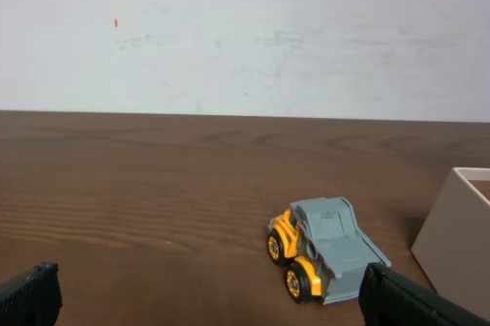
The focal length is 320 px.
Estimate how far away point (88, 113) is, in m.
0.638
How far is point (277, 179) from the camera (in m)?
0.432
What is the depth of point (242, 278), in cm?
29.7
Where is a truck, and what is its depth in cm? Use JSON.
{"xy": [322, 250], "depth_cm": 24.3}
